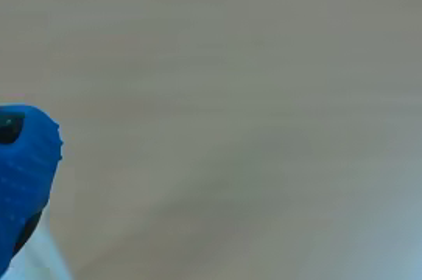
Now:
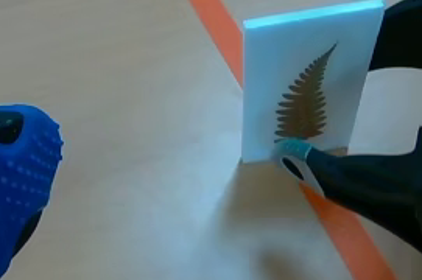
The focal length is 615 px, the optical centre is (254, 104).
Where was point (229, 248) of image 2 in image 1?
out of view
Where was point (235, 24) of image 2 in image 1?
out of view
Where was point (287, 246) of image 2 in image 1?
out of view
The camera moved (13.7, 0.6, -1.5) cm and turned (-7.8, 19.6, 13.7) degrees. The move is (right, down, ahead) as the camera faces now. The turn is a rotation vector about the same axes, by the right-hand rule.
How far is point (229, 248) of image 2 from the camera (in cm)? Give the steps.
Match in image 1: out of view, so can't triangulate
Estimated depth ~ 30.7 cm
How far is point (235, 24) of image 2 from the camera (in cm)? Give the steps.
Match in image 1: out of view, so can't triangulate
Estimated depth ~ 38.9 cm
